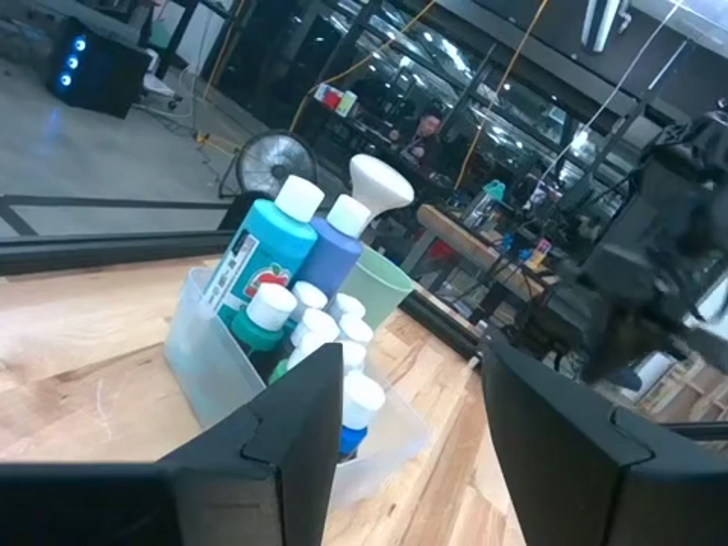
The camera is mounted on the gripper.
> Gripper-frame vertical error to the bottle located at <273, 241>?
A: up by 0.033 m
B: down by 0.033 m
B
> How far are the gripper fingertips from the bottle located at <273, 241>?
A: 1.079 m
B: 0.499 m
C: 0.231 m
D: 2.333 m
C
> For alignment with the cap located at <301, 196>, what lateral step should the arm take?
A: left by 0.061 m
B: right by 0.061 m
A
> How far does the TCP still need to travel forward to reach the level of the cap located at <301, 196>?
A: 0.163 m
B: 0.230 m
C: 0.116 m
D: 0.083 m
B
